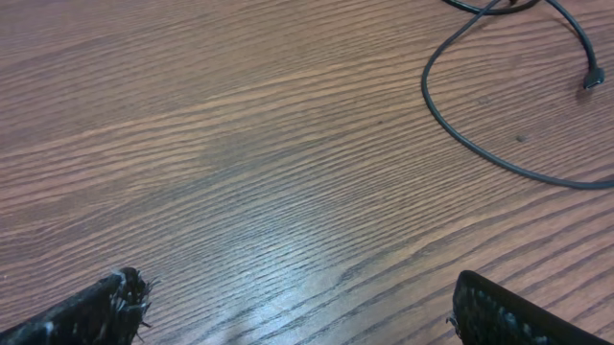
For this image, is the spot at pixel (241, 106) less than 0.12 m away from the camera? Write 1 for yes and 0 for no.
0
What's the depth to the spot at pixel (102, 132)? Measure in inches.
The camera is 9.3 in from the spot at pixel (102, 132).
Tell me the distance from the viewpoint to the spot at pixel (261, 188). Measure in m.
That's 0.210 m.
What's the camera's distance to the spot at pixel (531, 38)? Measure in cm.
Looks like 28.9 cm.
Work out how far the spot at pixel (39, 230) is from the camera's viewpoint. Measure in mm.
Estimated at 196 mm.
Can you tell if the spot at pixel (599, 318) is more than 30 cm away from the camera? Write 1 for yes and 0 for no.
0
